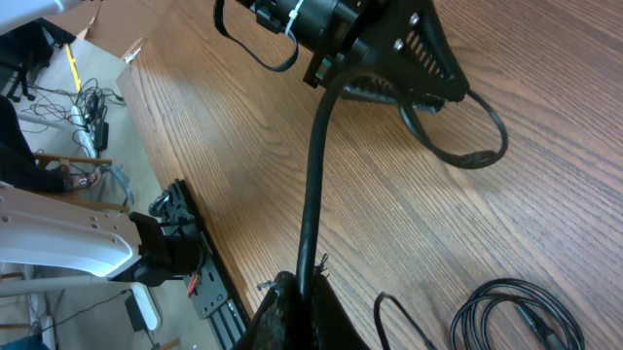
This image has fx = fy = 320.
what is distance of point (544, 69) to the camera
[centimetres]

Roughly 36.5cm.

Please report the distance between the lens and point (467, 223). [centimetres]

Roughly 37.1cm.

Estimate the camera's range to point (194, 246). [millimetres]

Roughly 507mm.

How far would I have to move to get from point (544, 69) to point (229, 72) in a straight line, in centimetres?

Roughly 50.2cm.

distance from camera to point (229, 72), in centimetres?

Roughly 61.3cm.

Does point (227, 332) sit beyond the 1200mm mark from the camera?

No.

